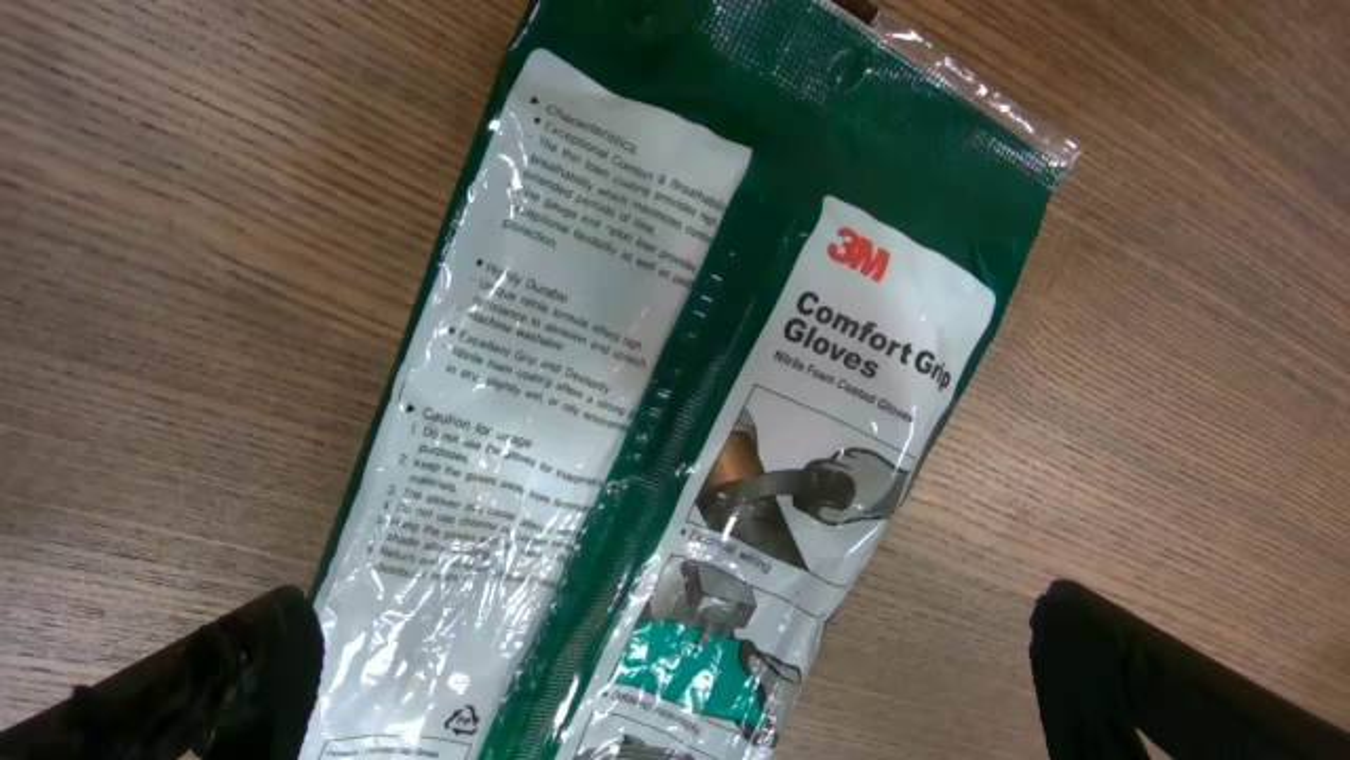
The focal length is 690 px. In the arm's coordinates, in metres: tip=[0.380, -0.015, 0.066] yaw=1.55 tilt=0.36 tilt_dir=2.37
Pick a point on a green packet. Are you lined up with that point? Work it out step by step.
Green packet: pixel (756, 186)
Spot straight below the gripper: (600, 473)
Gap right in the image ≈ 0.035 m
Gap up in the image ≈ 0.064 m
Image right, in the arm's axes = (cos(yaw), sin(yaw)) = (cos(1.55), sin(1.55)) = (0.021, 1.000)
Image up, in the arm's axes = (-sin(yaw), cos(yaw)) = (-1.000, 0.021)
Move = gap right · image right + gap up · image up = 0.035 · (0.021, 1.000) + 0.064 · (-1.000, 0.021) = (-0.063, 0.036) m
New position = tip + move = (0.380, -0.015) + (-0.063, 0.036) = (0.317, 0.021) m
Distance to move = √((-0.063)² + 0.036²) = 0.073 m
Lined up (within 0.02 m)? 0.073 ≥ 0.02, so no
